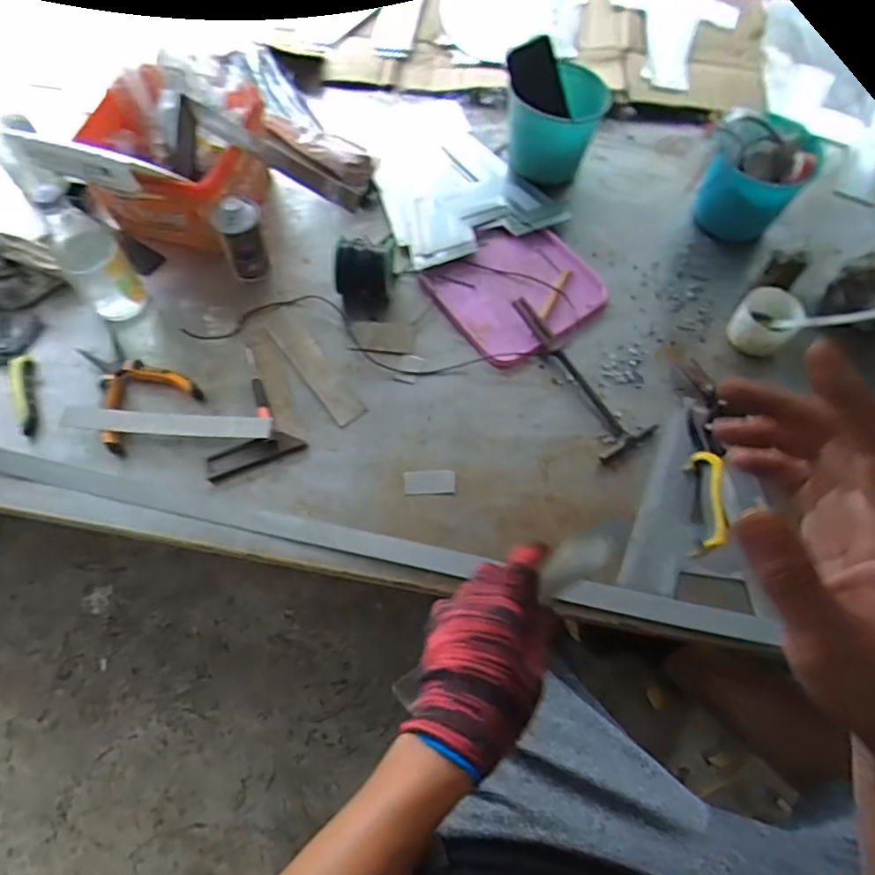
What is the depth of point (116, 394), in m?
0.685
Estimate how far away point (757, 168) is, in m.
0.717
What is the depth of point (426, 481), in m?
0.652
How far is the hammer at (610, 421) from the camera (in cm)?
71.6
